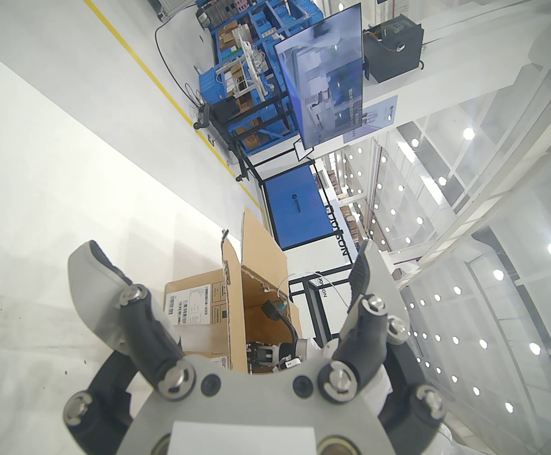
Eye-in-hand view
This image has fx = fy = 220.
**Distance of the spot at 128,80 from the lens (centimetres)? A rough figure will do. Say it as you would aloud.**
one hundred forty-six centimetres

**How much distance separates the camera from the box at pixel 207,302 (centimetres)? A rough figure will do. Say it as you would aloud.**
thirty-three centimetres

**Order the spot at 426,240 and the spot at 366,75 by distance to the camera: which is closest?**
the spot at 366,75

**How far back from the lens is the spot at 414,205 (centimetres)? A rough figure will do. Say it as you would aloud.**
five hundred forty-two centimetres

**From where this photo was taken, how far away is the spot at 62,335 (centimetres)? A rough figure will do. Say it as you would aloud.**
twenty-one centimetres

